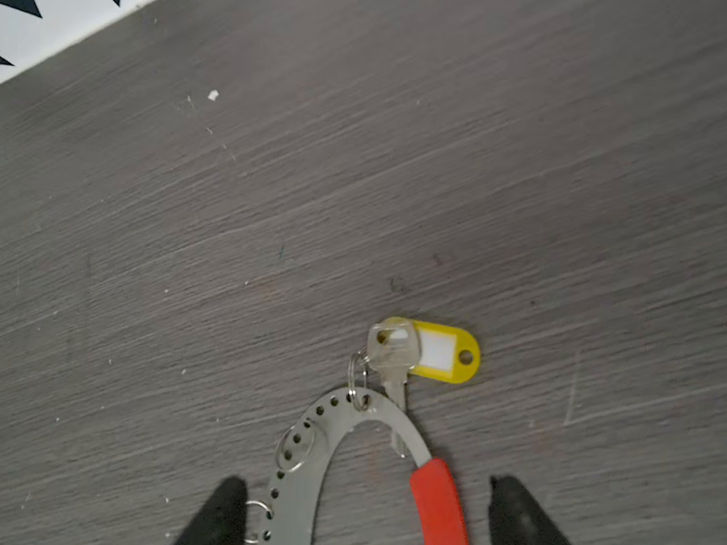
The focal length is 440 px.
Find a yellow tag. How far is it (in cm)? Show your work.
Pixel: (450, 348)
Edges: (420, 349), (479, 359)
Size in the image = √((479 - 420)² + (359 - 349)²) = 60 px
True size ≈ 2.6 cm
Distance = focal length · true size / size in the image = 440 · 2.6 / 60 = 19.1 cm
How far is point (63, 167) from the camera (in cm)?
32.9
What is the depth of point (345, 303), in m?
0.22
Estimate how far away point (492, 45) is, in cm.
23.8
